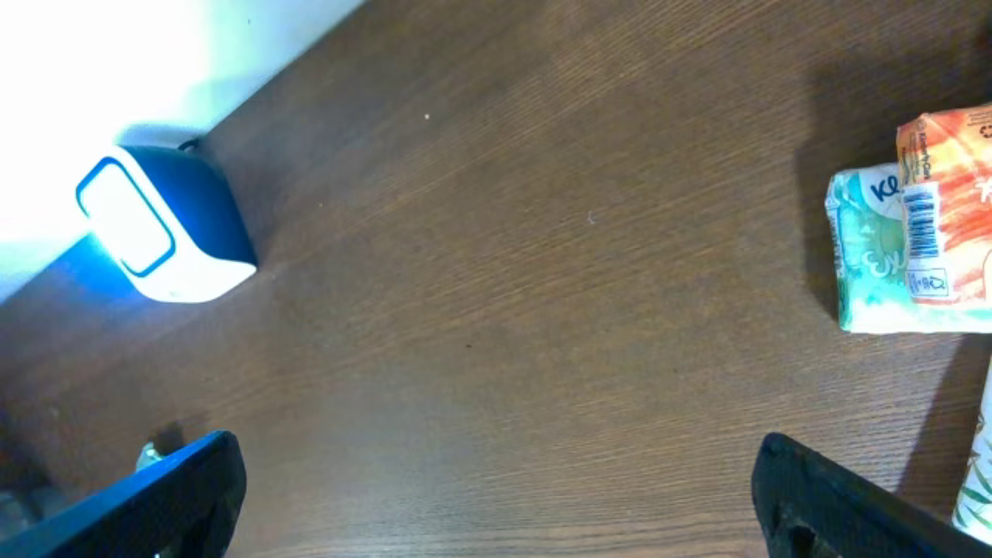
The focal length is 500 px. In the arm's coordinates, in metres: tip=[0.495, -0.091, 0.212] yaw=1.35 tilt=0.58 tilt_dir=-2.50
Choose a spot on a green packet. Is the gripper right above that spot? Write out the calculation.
Green packet: at (879, 310)
Spot straight below the gripper: (662, 316)
Error right in the picture ≈ 0.096 m
Error up in the picture ≈ 0.012 m
Picture right, in the arm's axes = (cos(yaw), sin(yaw)) = (cos(1.35), sin(1.35)) = (0.219, 0.976)
Picture up, in the arm's axes = (-sin(yaw), cos(yaw)) = (-0.976, 0.219)
Move = error right * picture right + error up * picture up = 0.096 * (0.219, 0.976) + 0.012 * (-0.976, 0.219) = (0.009, 0.096) m
Target = tip + move = (0.495, -0.091) + (0.009, 0.096) = (0.504, 0.005) m
Distance to move = sqrt(0.009^2 + 0.096^2) = 0.096 m
Lined up (within 0.02 m)? 0.096 >= 0.02, so no
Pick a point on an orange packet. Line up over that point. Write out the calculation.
Orange packet: at (946, 140)
Spot straight below the gripper: (662, 316)
Error right in the picture ≈ 0.107 m
Error up in the picture ≈ 0.080 m
Picture right, in the arm's axes = (cos(yaw), sin(yaw)) = (cos(1.35), sin(1.35)) = (0.219, 0.976)
Picture up, in the arm's axes = (-sin(yaw), cos(yaw)) = (-0.976, 0.219)
Move = error right * picture right + error up * picture up = 0.107 * (0.219, 0.976) + 0.080 * (-0.976, 0.219) = (-0.055, 0.122) m
Target = tip + move = (0.495, -0.091) + (-0.055, 0.122) = (0.440, 0.031) m
Distance to move = sqrt((-0.055)^2 + 0.122^2) = 0.134 m
Lined up to begin with (within 0.02 m)? 0.134 >= 0.02, so no
